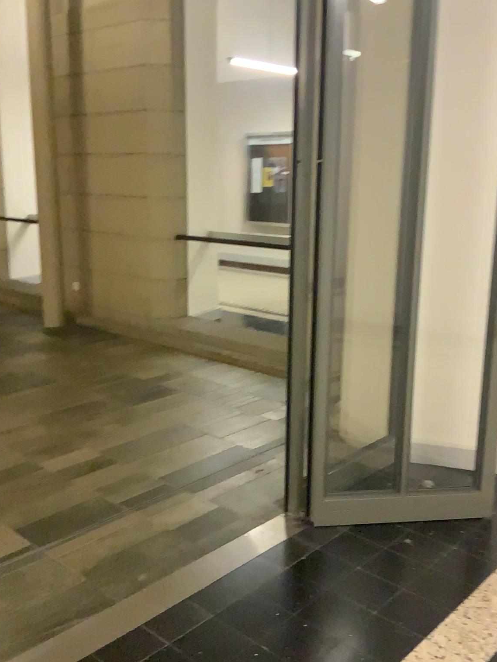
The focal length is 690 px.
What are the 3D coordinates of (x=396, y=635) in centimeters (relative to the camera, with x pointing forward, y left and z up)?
(231, -49, -102)

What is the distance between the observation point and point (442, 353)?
358 centimetres

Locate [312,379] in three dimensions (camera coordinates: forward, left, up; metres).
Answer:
(2.87, -0.27, -0.20)

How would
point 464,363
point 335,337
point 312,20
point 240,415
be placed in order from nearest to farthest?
point 312,20
point 335,337
point 464,363
point 240,415

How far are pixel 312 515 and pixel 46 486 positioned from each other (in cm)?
132

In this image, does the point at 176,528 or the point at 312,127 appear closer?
the point at 312,127

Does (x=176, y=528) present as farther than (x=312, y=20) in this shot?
Yes

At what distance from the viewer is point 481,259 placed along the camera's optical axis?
342 cm

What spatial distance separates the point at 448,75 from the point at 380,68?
0.36m

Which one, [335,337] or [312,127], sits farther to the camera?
[335,337]

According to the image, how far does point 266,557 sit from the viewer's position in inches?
109

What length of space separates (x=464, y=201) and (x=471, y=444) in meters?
1.26

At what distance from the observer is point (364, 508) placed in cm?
302

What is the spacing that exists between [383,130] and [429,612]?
2.32 meters

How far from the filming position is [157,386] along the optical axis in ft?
16.2

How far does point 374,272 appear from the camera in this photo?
368 cm

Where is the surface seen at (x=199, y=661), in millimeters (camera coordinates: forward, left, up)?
(2186, 155, -1040)

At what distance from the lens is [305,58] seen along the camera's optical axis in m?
2.60

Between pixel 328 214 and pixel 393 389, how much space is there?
1.29 metres

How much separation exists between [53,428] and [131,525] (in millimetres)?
1310

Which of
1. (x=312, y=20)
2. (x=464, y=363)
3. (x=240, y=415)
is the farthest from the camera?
(x=240, y=415)

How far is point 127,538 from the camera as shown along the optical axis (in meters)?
2.90

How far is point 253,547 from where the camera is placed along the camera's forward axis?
283 centimetres
